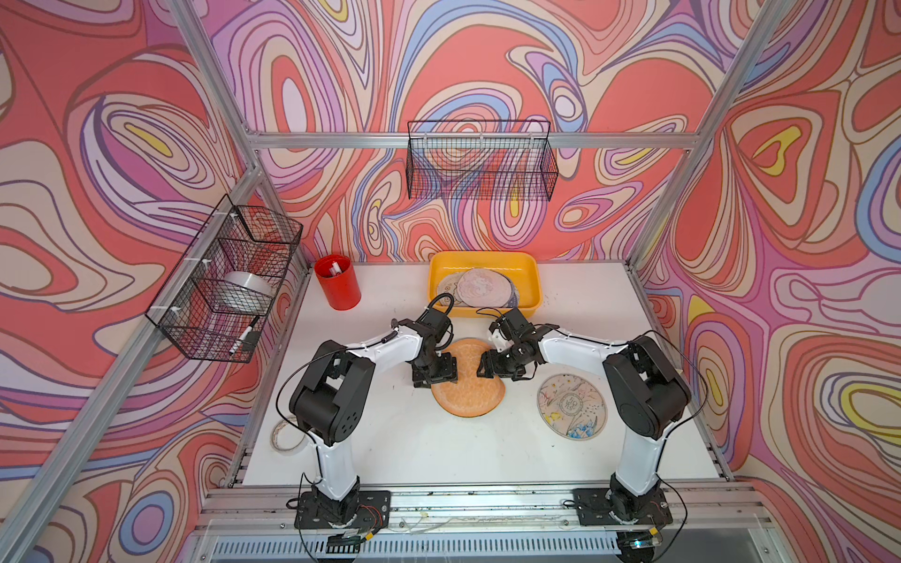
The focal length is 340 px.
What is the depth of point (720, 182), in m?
0.859
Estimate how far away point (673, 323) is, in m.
1.054
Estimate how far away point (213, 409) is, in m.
0.795
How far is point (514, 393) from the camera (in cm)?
92.4
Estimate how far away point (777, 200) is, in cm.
70.3
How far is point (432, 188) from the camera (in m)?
1.041
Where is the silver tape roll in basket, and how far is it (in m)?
(241, 292), 0.709 m
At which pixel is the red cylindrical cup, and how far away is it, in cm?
(337, 275), 101.7 cm
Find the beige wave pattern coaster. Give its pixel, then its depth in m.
(570, 406), 0.898 m
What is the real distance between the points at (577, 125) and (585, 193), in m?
0.219
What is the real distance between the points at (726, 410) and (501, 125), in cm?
91.7
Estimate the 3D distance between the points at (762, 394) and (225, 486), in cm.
124.6
